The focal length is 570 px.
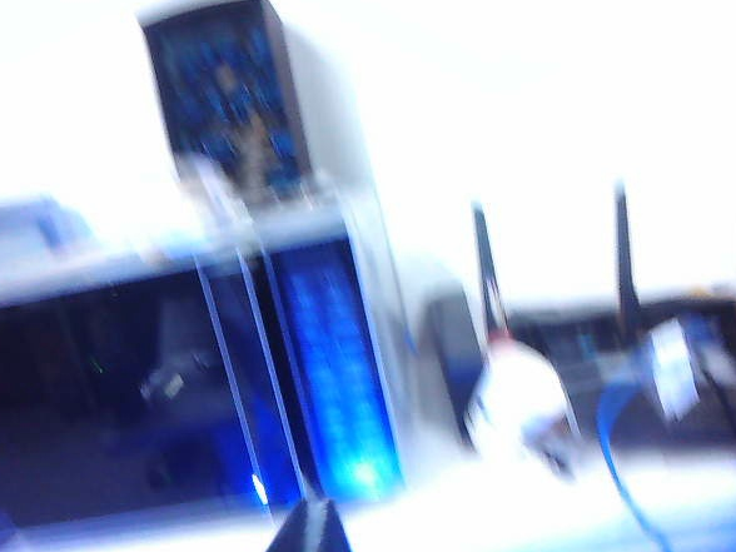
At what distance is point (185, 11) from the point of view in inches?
36.28

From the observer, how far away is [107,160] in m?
1.071

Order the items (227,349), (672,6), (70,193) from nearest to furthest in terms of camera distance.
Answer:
(227,349), (672,6), (70,193)

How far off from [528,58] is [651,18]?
17.7cm

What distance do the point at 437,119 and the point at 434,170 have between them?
7.5cm

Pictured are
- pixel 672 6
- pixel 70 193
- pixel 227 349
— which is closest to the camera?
pixel 227 349

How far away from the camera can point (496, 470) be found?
55.4 cm

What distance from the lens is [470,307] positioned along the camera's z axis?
0.818 m

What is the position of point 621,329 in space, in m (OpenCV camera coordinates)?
(0.275, 0.058, 0.619)

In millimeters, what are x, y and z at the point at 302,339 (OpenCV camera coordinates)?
(-57, 56, 493)

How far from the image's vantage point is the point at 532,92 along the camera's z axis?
83.9cm

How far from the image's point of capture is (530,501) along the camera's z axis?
50.3 centimetres

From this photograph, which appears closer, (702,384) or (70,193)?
(702,384)

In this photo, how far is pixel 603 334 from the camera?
2.070 feet

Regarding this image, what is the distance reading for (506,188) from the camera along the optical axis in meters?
0.869

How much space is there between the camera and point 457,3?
0.816 meters

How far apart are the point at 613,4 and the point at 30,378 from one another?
2.830 ft

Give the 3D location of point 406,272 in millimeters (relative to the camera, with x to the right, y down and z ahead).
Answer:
(61, -6, 902)

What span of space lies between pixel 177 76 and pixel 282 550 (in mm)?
1003

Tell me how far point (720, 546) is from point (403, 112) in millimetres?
650

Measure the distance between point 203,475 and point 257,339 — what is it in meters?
0.167

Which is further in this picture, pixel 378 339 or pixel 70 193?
pixel 70 193
